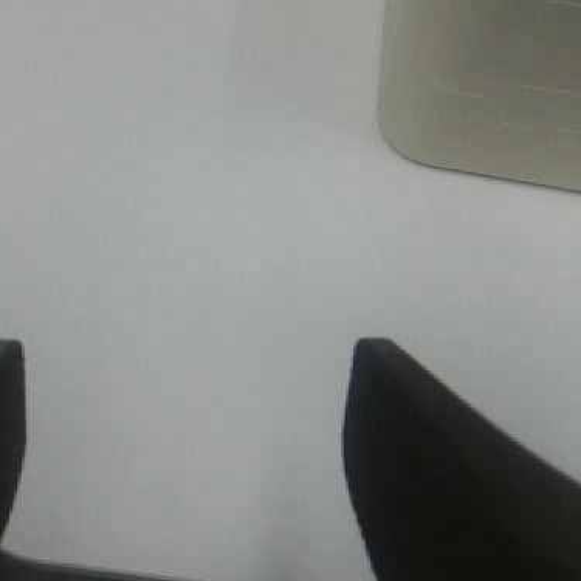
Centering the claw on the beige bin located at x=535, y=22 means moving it 14.3 cm to the right and 2.5 cm up.
